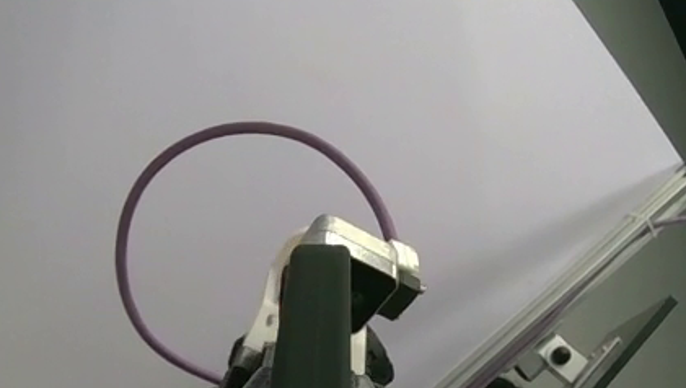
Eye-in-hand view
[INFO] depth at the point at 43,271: 0.72 metres
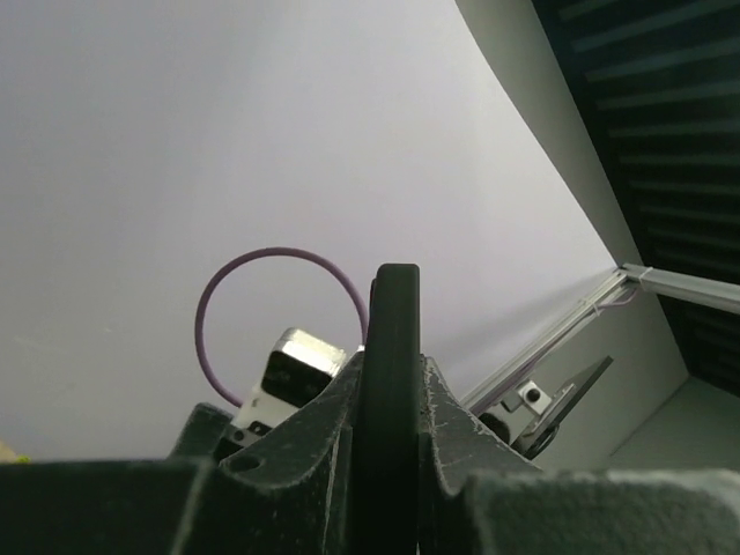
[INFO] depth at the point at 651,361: 2.90 metres
